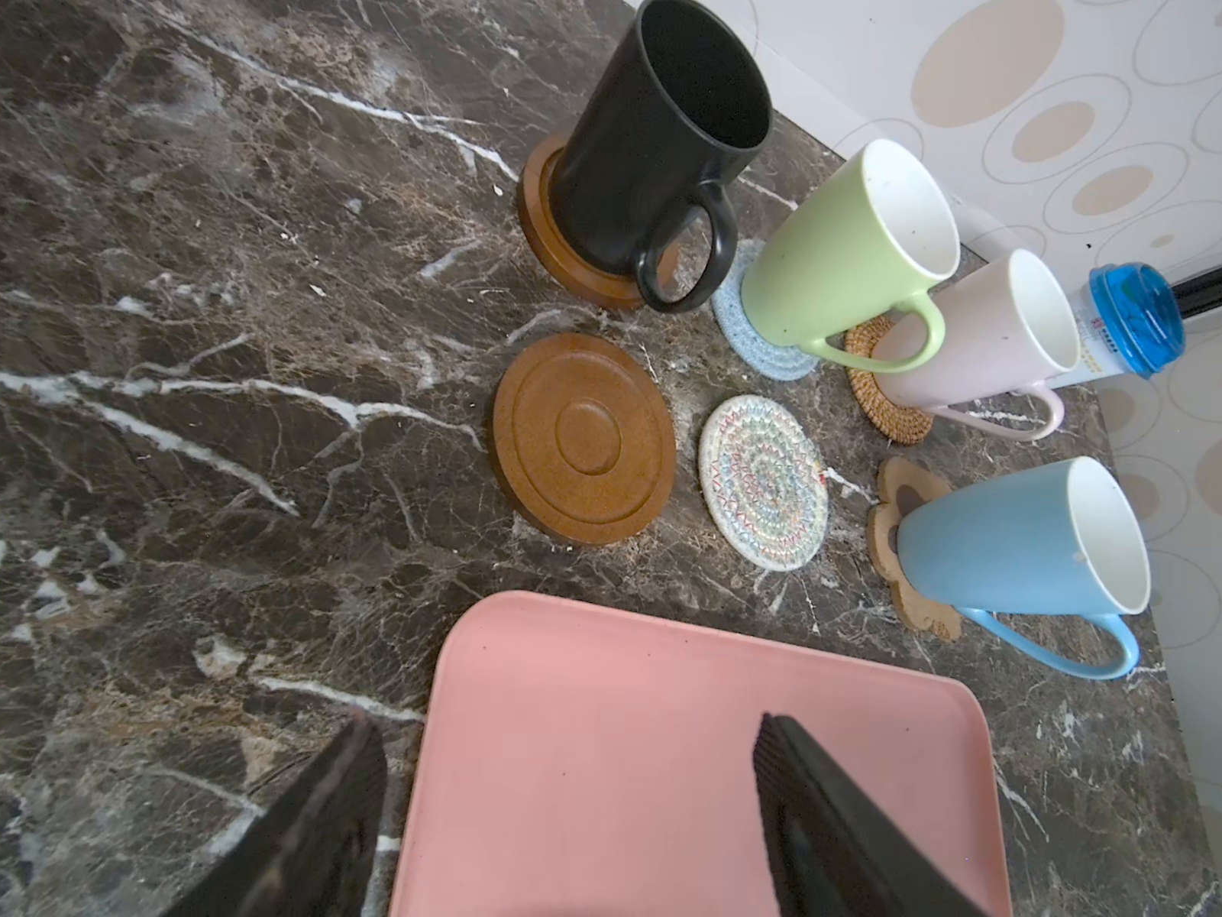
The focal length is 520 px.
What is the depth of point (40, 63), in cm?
21.3
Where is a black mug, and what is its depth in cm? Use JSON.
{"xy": [670, 131], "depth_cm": 22.7}
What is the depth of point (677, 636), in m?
0.269
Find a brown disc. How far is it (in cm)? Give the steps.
Position in the image: (583, 453)
Endpoints: (581, 543), (586, 335)
Size in pixels = √((586 − 581)² + (543 − 335)²) = 208 px
True size ≈ 10.8 cm
Distance from the camera = focal length × true size ÷ size in pixels = 520 × 10.8 ÷ 208 = 27.0 cm
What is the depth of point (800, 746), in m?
0.083
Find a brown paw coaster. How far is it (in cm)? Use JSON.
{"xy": [909, 485], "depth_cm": 39.6}
